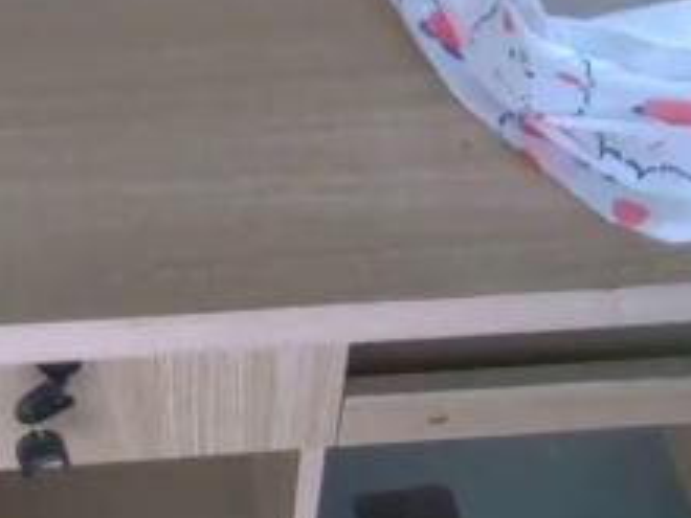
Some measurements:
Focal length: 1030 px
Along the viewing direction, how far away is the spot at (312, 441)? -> Roughly 57.9 centimeters from the viewpoint.
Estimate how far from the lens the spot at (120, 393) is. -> 51.3 centimeters.
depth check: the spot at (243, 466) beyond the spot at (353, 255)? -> Yes
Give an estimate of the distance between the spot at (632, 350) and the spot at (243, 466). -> Best guess: 56.3 centimeters.
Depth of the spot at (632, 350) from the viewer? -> Around 58.6 centimeters.
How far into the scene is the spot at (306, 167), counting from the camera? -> Depth: 52.8 centimeters.
